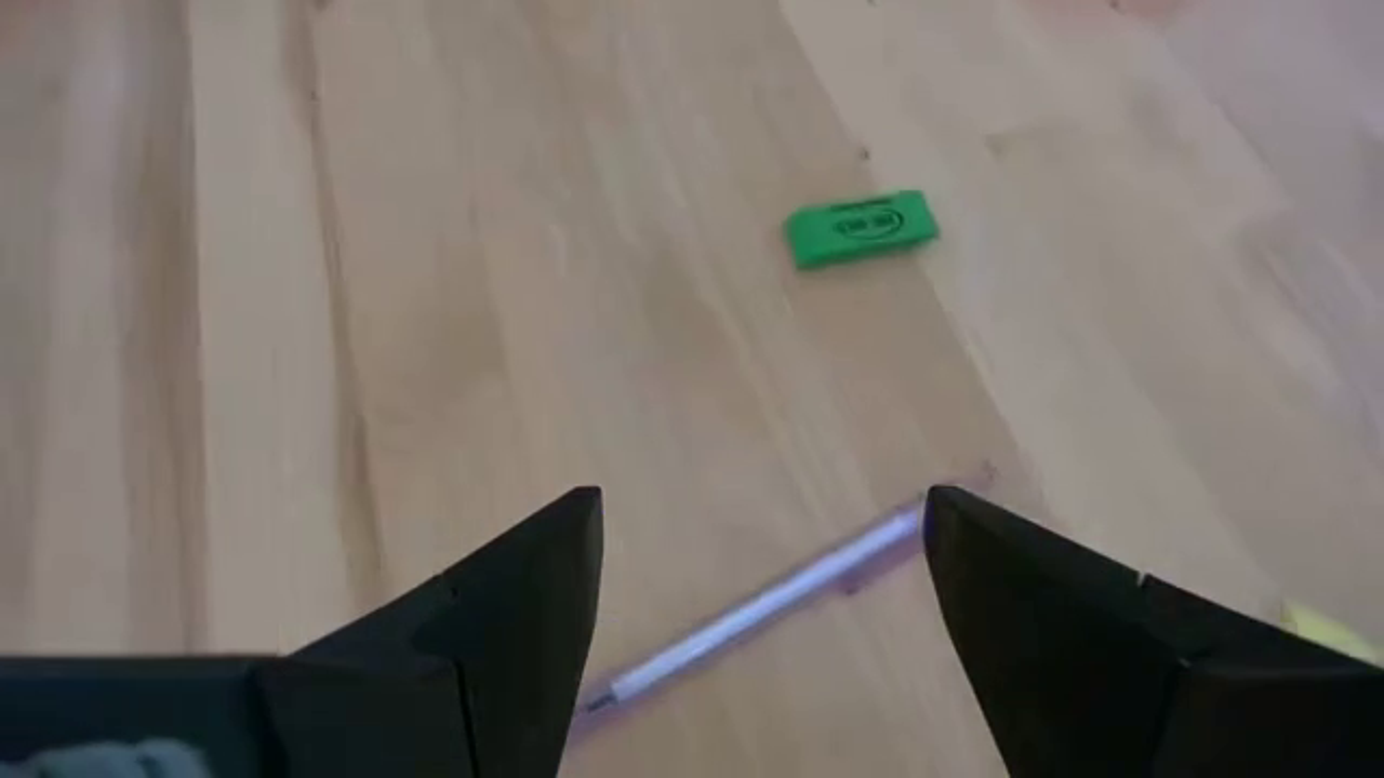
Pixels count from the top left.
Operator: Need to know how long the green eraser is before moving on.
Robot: 5.0 cm.
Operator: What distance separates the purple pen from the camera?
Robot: 18.5 cm.
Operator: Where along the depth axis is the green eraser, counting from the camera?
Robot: 23.5 cm.
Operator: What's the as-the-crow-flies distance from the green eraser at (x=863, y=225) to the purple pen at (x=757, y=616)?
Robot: 13.2 cm.
